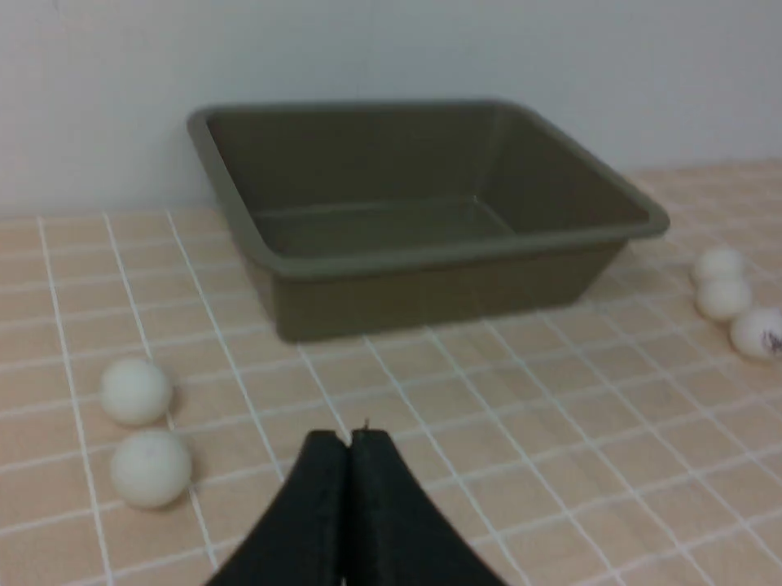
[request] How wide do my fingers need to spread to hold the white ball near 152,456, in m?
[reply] That'd be about 0.038m.
